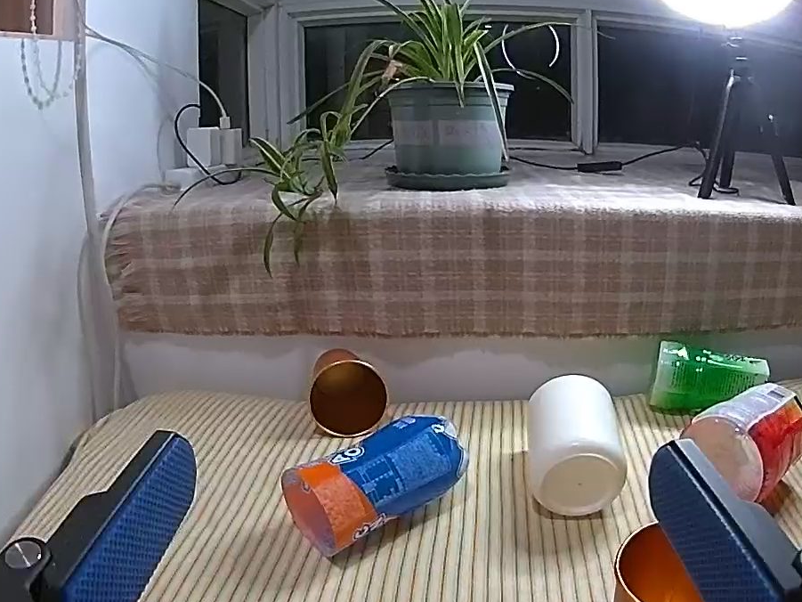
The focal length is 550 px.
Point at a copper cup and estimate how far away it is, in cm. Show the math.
Location: (346, 392)
Edges: (310, 388), (387, 400)
Apparent span = √((387 − 310)² + (400 − 388)²) = 78 px
Physical span ≈ 7.1 cm
Distance = focal length × physical span / apparent span = 550 × 7.1 / 78 = 50.1 cm
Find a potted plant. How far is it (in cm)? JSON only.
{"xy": [447, 132], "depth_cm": 57.4}
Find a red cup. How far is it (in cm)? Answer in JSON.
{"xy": [758, 439], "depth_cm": 30.8}
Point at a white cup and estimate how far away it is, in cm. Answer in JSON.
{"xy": [573, 457], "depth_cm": 34.1}
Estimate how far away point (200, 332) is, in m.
0.55
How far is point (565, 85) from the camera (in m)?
1.19
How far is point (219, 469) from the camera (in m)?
0.42
